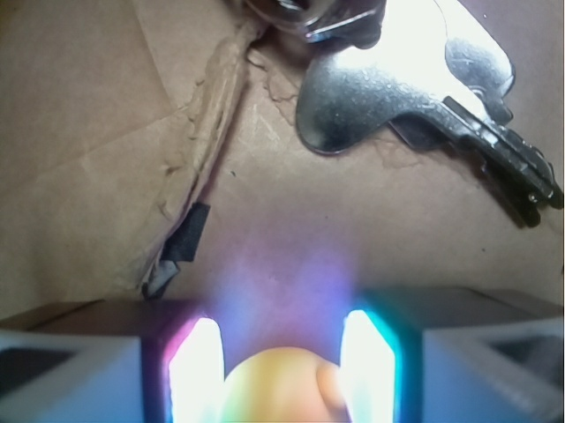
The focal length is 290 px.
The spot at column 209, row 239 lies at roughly 0.06 m from the camera.
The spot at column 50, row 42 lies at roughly 0.06 m from the camera.
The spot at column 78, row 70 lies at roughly 0.06 m from the camera.
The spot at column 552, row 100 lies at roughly 0.05 m from the camera.
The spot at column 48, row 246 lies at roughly 0.07 m from the camera.
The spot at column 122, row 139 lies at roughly 0.06 m from the camera.
